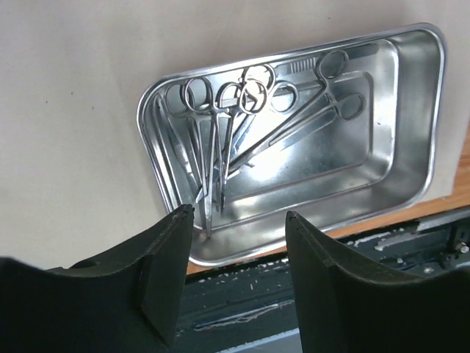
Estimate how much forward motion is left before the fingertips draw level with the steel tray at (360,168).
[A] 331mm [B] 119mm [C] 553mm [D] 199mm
[B] 119mm
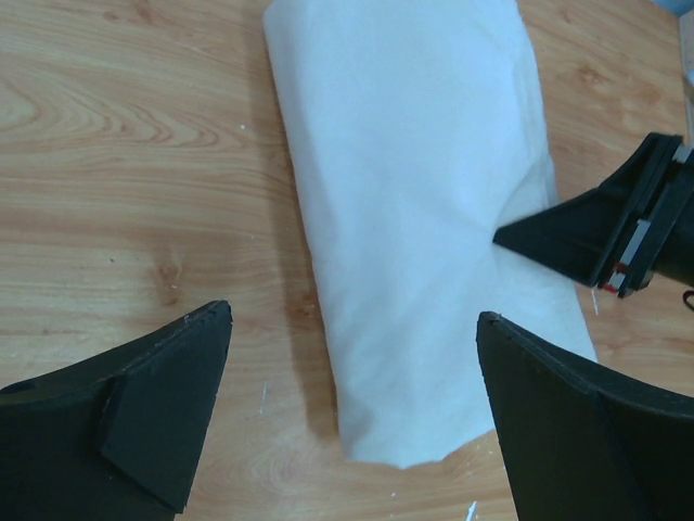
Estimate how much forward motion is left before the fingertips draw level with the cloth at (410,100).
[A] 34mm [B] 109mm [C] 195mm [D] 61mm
[C] 195mm
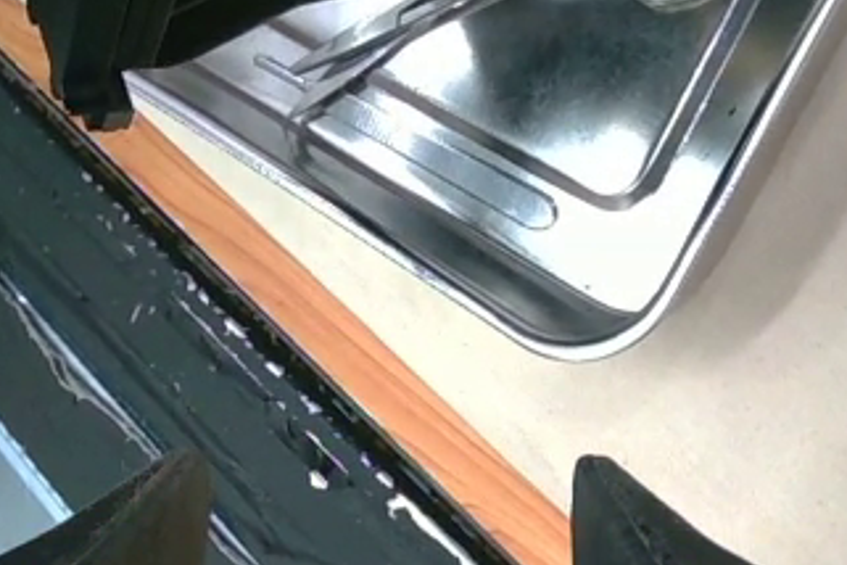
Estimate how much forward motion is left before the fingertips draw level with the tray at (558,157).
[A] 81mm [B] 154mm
[B] 154mm
